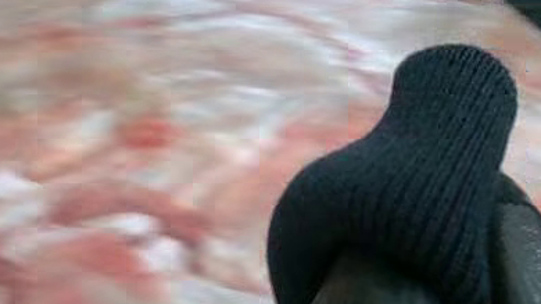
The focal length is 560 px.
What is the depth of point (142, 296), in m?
0.258
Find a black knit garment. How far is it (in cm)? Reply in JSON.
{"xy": [405, 195], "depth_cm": 6.5}
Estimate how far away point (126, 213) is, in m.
0.309
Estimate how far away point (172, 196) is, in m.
0.319
